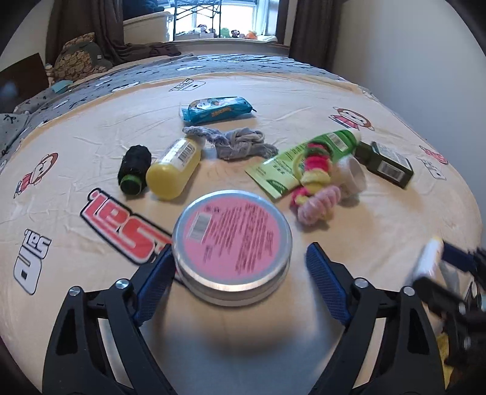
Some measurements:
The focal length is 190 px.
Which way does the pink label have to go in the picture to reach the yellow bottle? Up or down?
up
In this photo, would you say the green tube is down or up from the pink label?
up
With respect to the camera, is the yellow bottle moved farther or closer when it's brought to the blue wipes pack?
farther
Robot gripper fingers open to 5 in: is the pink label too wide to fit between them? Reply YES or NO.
NO
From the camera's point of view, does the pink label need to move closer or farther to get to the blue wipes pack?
farther
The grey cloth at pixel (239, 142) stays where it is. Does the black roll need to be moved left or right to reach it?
right
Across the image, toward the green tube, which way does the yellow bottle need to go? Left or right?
right
